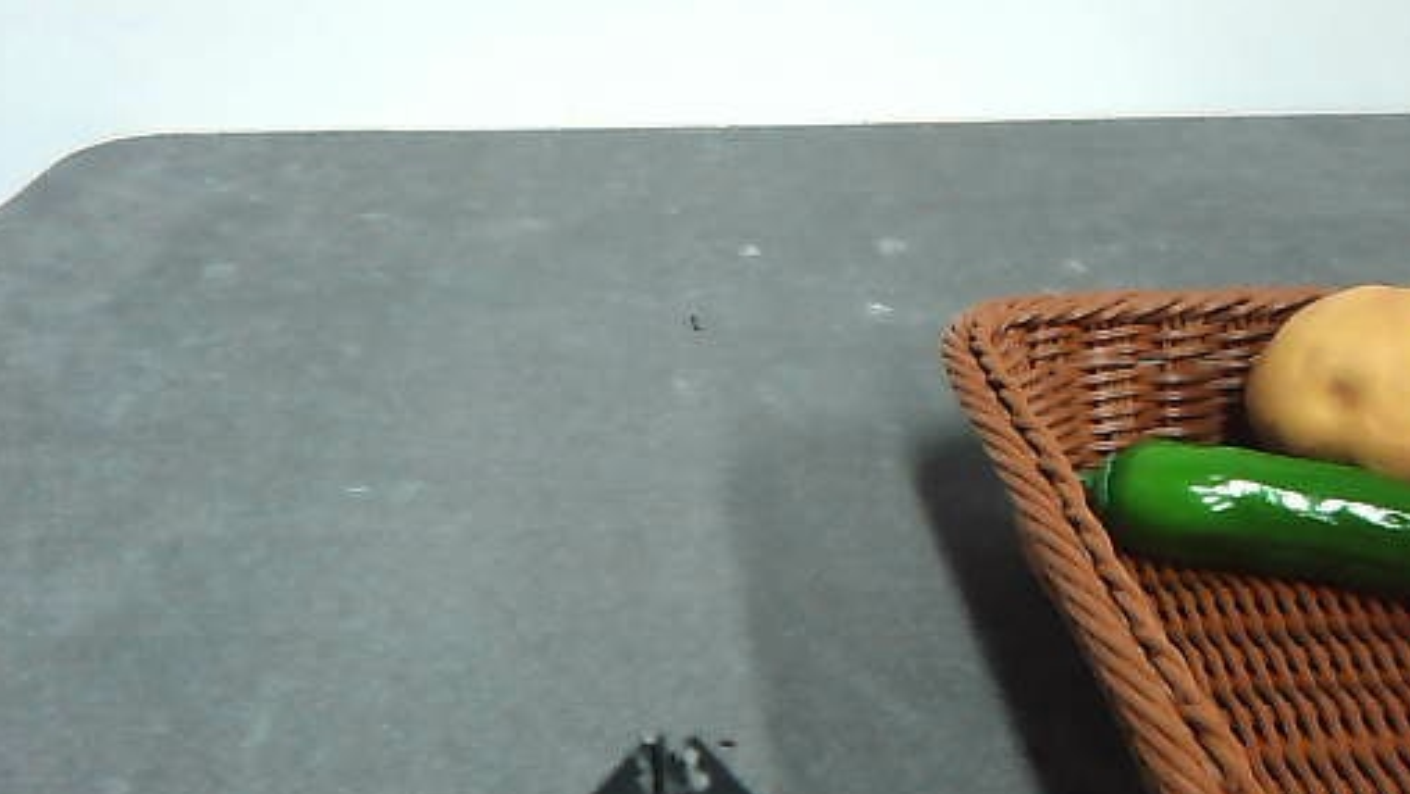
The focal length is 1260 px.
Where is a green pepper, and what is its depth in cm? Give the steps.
Position in the image: (1233, 509)
Endpoints: (1306, 578), (1329, 464)
Apparent span = √((1329 − 1306)² + (578 − 464)²) = 116 px
Actual span ≈ 3.0 cm
Distance = focal length × actual span / apparent span = 1260 × 3.0 / 116 = 32.6 cm
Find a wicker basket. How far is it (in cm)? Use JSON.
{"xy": [1330, 739], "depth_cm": 28.9}
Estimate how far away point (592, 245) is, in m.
0.593
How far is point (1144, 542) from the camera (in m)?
0.341
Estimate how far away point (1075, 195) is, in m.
0.645
